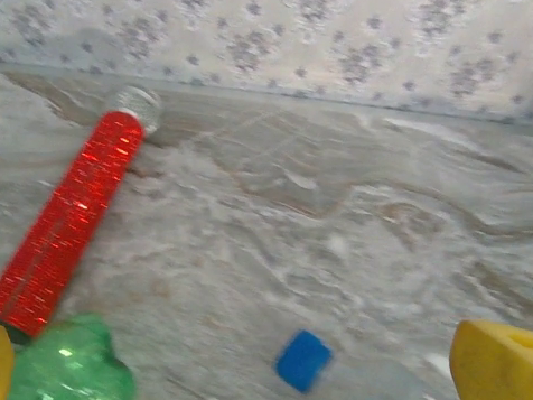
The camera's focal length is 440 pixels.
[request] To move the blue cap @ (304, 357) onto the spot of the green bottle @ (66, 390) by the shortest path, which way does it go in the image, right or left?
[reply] left
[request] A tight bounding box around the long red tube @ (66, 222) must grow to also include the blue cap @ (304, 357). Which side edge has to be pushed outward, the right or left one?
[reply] right
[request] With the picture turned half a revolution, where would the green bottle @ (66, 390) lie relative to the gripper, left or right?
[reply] right
